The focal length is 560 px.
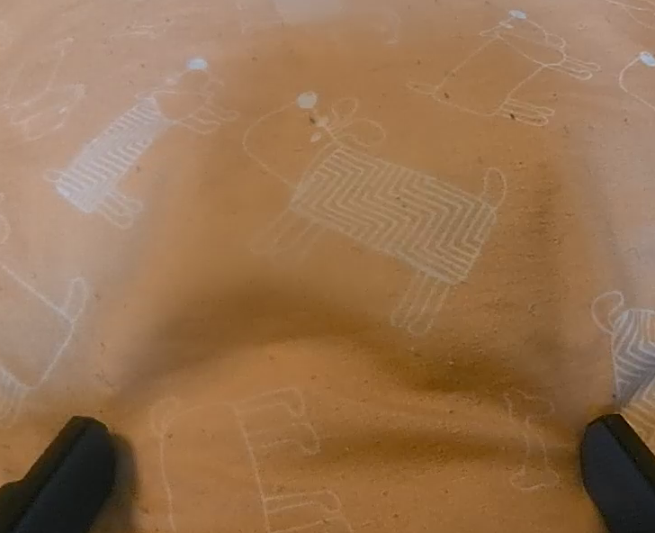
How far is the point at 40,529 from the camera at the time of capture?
7.6cm

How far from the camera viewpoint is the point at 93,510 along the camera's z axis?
0.093 metres

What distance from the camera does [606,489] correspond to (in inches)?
3.32

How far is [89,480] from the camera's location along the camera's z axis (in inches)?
3.67

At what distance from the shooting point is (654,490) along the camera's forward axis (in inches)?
2.78
